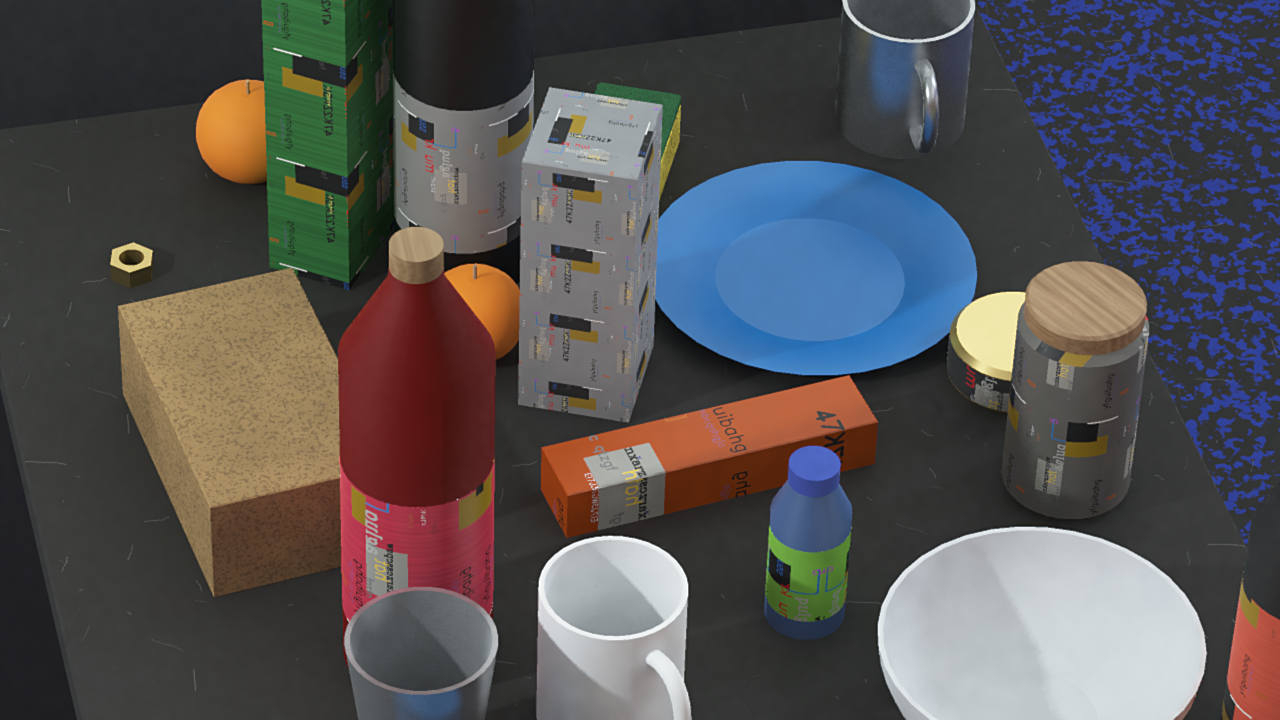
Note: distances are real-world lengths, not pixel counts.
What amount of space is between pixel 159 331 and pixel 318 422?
129 mm

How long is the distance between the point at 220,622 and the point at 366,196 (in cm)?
34.3

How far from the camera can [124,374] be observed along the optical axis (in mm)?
3001

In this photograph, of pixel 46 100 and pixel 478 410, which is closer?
pixel 478 410

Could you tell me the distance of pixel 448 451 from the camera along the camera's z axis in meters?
2.702

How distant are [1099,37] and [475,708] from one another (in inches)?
80.92

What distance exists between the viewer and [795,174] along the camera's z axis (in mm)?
3181

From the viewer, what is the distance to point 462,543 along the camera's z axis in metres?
2.755

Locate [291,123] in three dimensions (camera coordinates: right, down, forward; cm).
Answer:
(-21.8, -14.8, 302.9)

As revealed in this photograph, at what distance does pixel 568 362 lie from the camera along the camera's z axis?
117.74 inches

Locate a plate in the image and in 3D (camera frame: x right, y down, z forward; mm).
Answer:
(812, 267), at (111, -60, 3125)

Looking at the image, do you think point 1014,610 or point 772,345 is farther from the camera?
point 772,345

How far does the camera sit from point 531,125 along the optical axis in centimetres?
304.6

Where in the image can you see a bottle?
[416, 435]

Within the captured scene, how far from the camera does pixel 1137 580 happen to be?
111.85 inches

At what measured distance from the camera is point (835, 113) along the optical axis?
3244mm

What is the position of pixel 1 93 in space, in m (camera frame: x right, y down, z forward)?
(-0.440, -0.184, 3.336)

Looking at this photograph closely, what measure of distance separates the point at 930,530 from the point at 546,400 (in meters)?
0.257

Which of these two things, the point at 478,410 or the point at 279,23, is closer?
the point at 478,410
